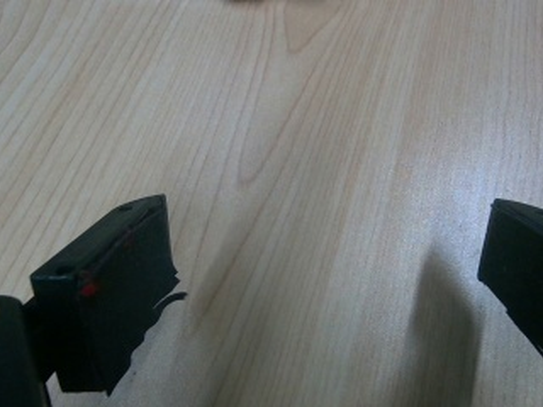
Question: Find the depth of the surface at (x=143, y=129). (Unit: centimeters)
Answer: The distance from the camera to the surface at (x=143, y=129) is 13.7 centimeters.

Question: which one is more distant the surface at (x=386, y=199) or the surface at (x=44, y=82)
Answer: Of the pair the surface at (x=386, y=199) and the surface at (x=44, y=82), the one farther out is the surface at (x=44, y=82).

Question: Please tell me whether the surface at (x=506, y=70) or the surface at (x=68, y=368) is farther from the camera.
Answer: From the camera's viewpoint, the farther of the surface at (x=506, y=70) and the surface at (x=68, y=368) is the surface at (x=506, y=70).

Question: How far off is the surface at (x=423, y=133) from whoever took this picture? (Unit: centimeters)
Answer: In camera coordinates, the surface at (x=423, y=133) has a depth of 12.6 centimeters.

Question: Can you estimate how far the surface at (x=386, y=199) is from the surface at (x=423, y=133)? (Unit: centimeters)
Answer: Taking depth into account, the surface at (x=423, y=133) and the surface at (x=386, y=199) are 2.9 centimeters apart.

Question: Depth of the surface at (x=408, y=245) from the viewer? (Unit: centimeters)
Answer: The z-distance from the camera to the surface at (x=408, y=245) is 11.2 centimeters.

Question: I want to know how far the surface at (x=44, y=82) is from the surface at (x=68, y=368). (Unit: centimeters)
Answer: The actual distance between the surface at (x=44, y=82) and the surface at (x=68, y=368) is close to 12.5 centimeters.

